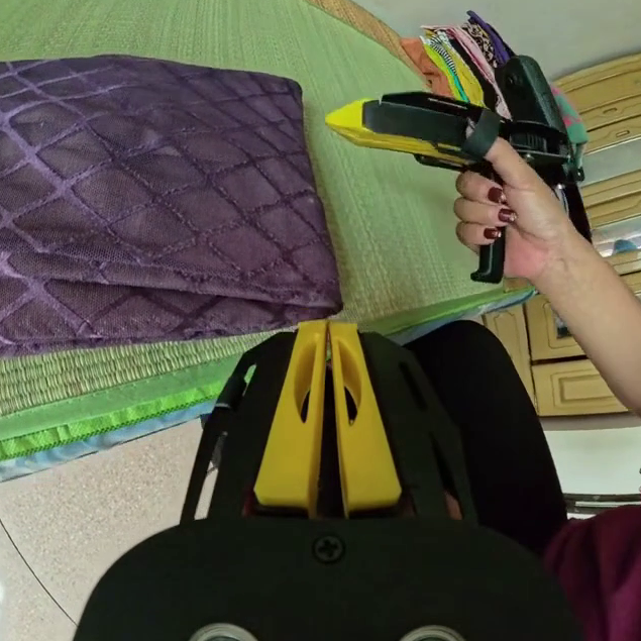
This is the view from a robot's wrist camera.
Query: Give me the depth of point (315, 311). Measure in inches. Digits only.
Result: 12.0
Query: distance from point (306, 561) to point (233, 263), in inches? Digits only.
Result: 9.4
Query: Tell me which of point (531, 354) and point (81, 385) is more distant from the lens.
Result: point (531, 354)
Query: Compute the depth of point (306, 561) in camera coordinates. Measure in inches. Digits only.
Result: 1.7
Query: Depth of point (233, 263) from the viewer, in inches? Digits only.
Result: 9.7
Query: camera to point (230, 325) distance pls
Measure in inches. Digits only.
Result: 9.8
